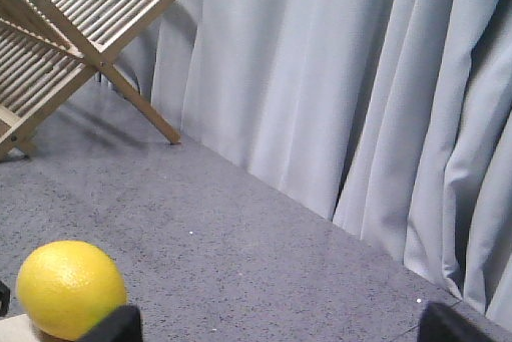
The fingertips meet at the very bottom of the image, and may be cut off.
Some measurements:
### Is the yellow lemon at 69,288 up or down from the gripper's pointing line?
down

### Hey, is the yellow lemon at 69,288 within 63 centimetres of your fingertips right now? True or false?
true

